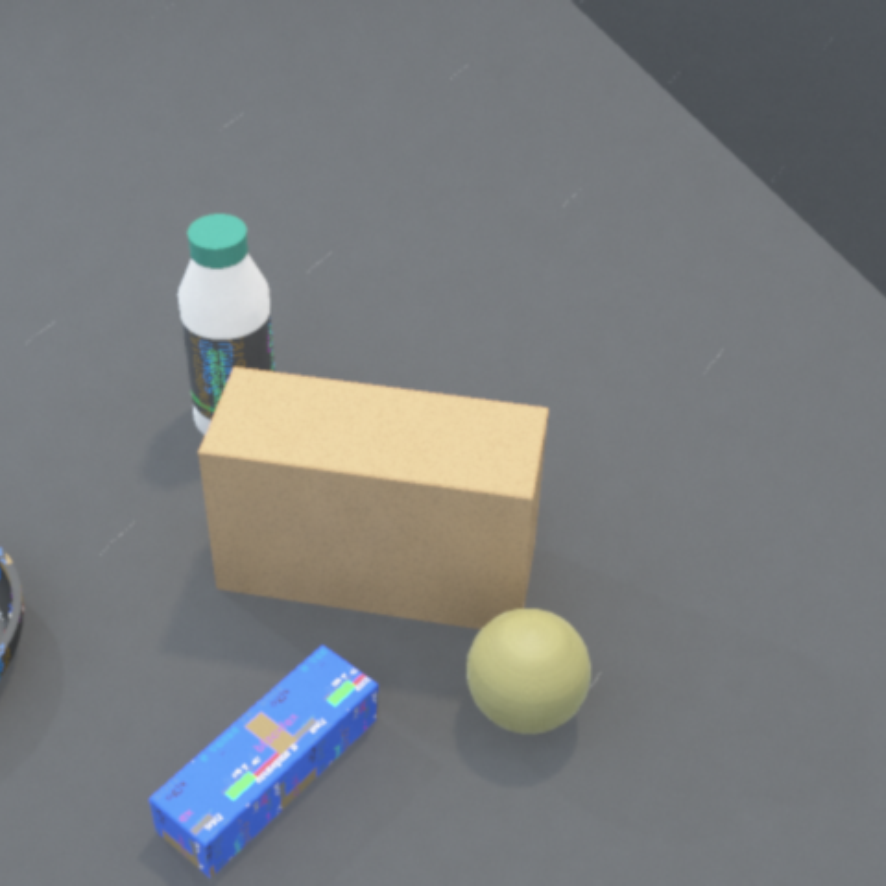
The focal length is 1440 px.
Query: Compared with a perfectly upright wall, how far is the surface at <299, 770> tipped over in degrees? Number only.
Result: 1
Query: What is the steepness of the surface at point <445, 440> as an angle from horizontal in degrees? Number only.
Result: 0
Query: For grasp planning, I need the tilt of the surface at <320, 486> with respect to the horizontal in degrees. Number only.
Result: 90
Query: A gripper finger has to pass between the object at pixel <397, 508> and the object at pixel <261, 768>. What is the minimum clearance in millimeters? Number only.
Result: 44
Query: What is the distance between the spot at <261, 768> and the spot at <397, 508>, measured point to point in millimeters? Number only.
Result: 132
